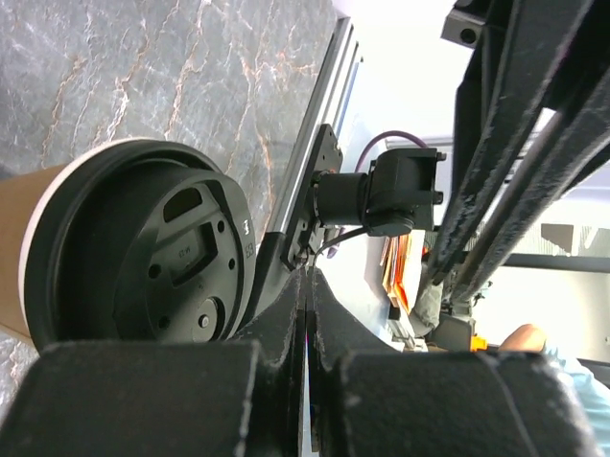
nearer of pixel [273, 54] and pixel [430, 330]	Pixel [273, 54].
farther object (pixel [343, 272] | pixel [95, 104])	Pixel [343, 272].
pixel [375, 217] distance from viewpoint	39.6 cm.
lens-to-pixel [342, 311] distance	9.7 cm.
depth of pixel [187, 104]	27.3 cm.
